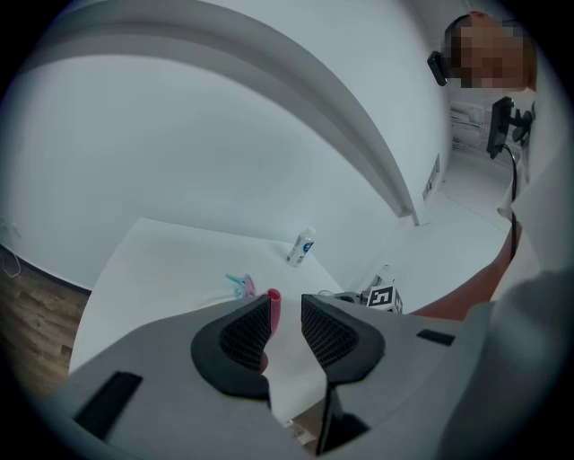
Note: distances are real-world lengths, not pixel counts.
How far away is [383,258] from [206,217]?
2.18m

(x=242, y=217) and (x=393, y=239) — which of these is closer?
(x=242, y=217)

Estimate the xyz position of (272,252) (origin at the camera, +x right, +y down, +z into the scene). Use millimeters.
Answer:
(-72, 101, 597)

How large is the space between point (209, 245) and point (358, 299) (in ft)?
1.64

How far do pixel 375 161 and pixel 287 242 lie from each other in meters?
0.82

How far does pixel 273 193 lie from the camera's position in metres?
0.61

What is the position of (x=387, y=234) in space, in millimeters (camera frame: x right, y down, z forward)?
(1228, 56, 1465)

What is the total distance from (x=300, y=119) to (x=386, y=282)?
2415 millimetres

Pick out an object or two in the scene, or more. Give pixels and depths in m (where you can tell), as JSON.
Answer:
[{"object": "tall pink container", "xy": [274, 308], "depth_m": 0.203}, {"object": "clear plastic water bottle", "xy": [303, 248]}]

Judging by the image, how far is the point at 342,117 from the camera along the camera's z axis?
21.18 inches

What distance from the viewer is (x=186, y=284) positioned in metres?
0.28

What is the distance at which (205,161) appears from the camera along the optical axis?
423 millimetres

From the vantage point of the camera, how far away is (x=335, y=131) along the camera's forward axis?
1.876 ft

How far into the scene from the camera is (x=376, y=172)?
2.750ft

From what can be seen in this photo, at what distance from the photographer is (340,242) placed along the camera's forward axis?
1054mm

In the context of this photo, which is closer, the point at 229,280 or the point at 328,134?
the point at 229,280

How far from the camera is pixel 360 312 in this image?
2.73 inches
